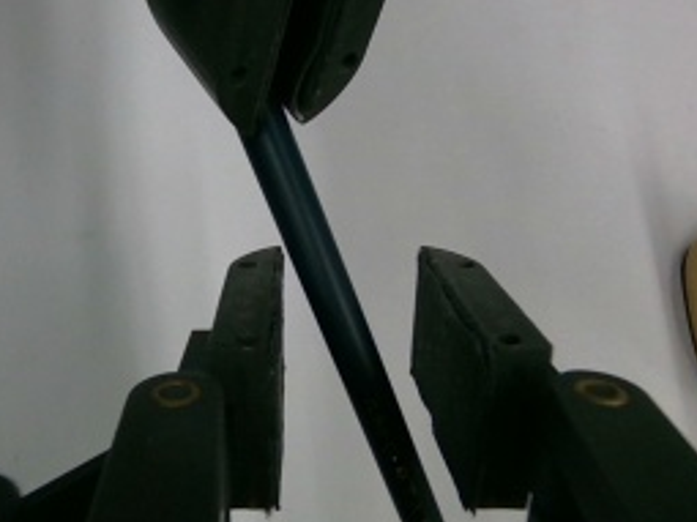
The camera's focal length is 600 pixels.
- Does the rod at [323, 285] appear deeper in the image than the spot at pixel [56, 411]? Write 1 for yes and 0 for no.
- 0
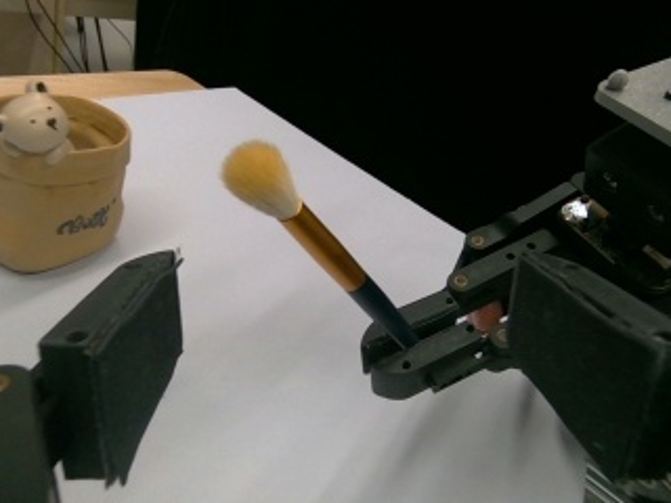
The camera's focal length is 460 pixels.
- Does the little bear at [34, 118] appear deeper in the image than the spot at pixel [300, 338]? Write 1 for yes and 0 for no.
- 0
